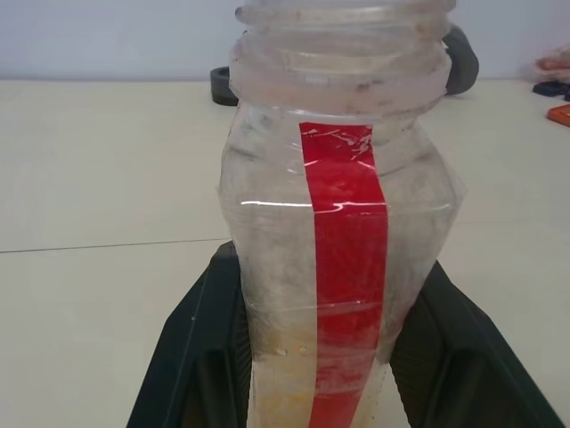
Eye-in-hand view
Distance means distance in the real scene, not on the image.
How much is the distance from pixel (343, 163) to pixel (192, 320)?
3.8 centimetres
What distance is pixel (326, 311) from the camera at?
6.1 centimetres
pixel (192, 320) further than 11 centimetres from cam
no
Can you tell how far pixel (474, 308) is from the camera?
6.4 centimetres
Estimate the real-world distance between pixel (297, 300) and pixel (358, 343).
1.5 centimetres
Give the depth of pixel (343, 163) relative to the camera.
6.2 centimetres
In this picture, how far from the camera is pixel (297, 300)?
6.1 centimetres
